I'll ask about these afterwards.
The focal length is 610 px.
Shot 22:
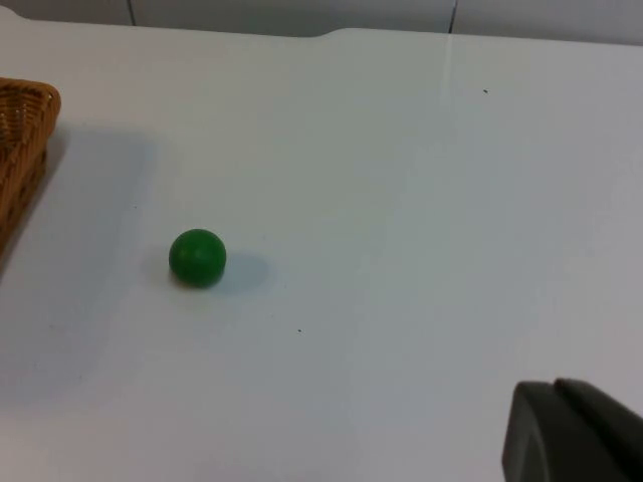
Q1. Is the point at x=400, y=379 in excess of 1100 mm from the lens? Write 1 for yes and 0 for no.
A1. 0

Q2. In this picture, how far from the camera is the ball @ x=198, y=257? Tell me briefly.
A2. Maybe 453 mm.

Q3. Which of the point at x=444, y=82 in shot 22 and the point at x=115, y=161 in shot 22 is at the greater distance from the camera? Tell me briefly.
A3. The point at x=444, y=82 in shot 22 sits farther back.

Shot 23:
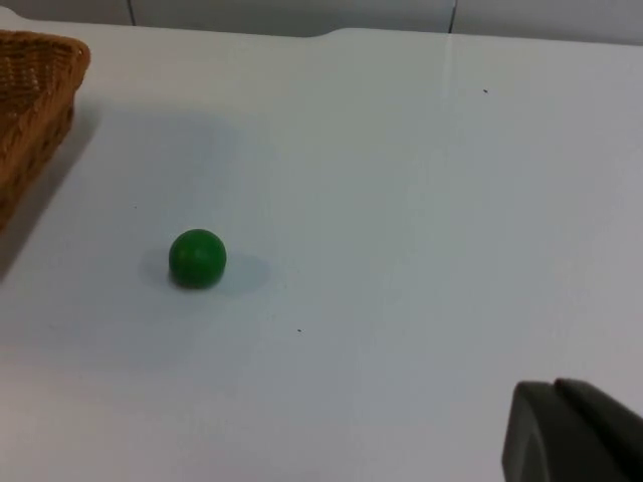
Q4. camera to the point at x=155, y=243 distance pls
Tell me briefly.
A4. It's roughly 509 mm from the lens.

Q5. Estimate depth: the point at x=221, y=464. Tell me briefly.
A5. Its depth is about 388 mm.

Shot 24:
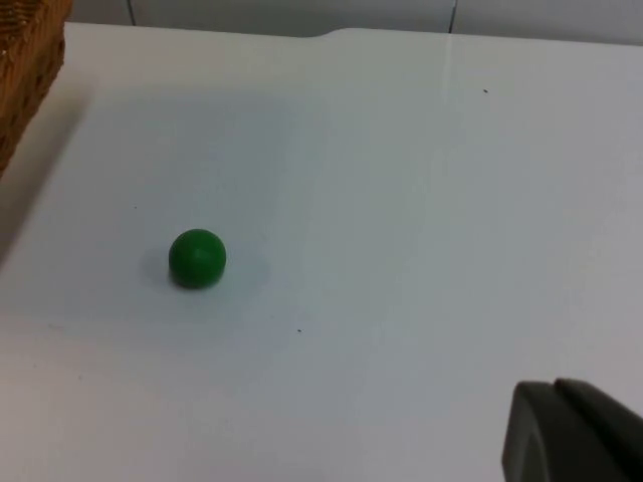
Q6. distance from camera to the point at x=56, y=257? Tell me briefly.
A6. 496 mm, roughly.

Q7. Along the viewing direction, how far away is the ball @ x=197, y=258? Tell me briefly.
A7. 453 mm or so.

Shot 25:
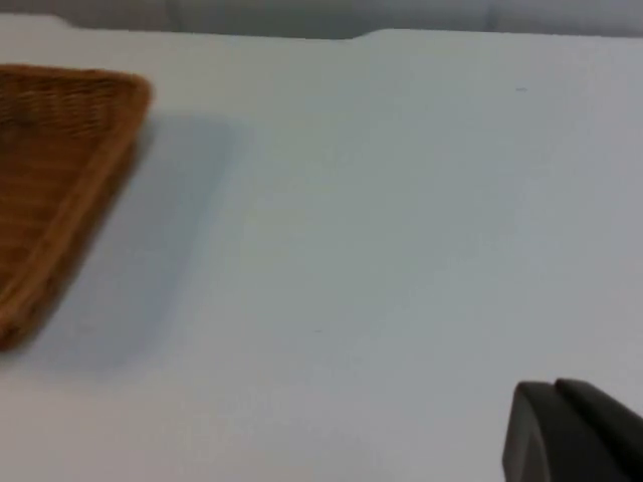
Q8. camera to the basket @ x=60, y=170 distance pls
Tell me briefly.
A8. Approximately 578 mm.

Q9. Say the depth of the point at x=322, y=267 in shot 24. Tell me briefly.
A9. It's 496 mm away.

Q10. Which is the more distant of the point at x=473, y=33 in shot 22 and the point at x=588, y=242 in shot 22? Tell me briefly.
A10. The point at x=473, y=33 in shot 22 is more distant.

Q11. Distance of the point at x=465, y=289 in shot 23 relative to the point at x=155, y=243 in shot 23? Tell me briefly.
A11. approx 255 mm

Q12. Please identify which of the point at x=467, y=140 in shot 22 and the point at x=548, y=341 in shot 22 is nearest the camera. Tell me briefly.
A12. The point at x=548, y=341 in shot 22 is nearer the lens.

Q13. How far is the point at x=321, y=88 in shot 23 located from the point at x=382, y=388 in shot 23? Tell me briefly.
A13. The distance is about 362 mm.

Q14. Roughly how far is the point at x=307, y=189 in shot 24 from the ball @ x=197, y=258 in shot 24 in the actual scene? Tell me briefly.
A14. It's about 145 mm.

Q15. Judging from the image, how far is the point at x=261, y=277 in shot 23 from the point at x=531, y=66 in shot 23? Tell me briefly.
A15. Roughly 421 mm.

